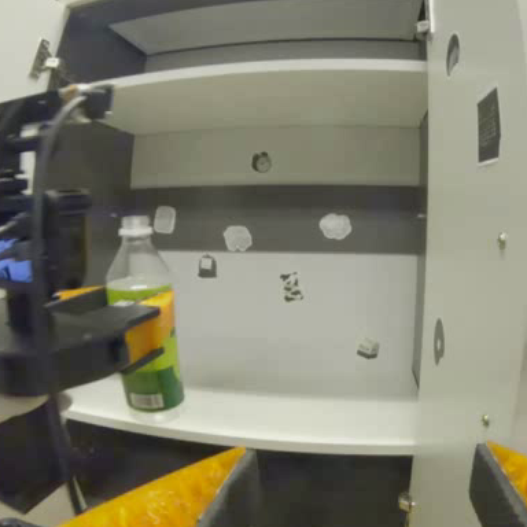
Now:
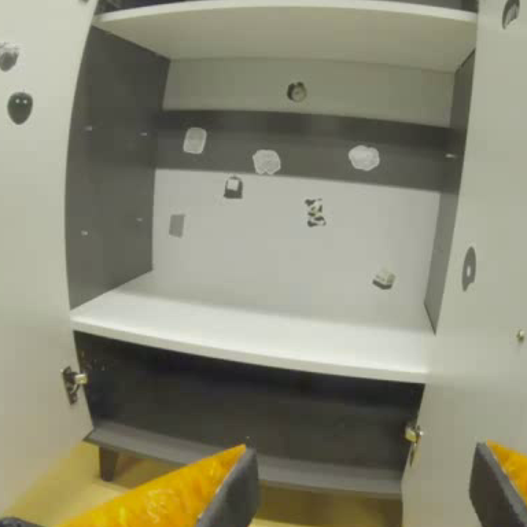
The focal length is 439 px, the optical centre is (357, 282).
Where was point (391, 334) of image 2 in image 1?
[378, 405]
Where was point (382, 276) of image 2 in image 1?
[365, 346]
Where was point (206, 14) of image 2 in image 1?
[160, 86]
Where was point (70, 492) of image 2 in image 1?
out of view
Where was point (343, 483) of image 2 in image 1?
out of view
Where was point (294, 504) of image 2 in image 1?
out of view
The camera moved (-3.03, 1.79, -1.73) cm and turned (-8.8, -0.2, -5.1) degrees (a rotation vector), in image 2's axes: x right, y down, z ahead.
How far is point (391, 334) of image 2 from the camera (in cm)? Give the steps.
Same point in image 1: (378, 405)
Lens distortion: too large to triangulate
Estimated depth ≈ 62.4 cm
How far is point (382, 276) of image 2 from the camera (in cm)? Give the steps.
Same point in image 1: (365, 346)
Lens distortion: too large to triangulate
Estimated depth ≈ 75.8 cm
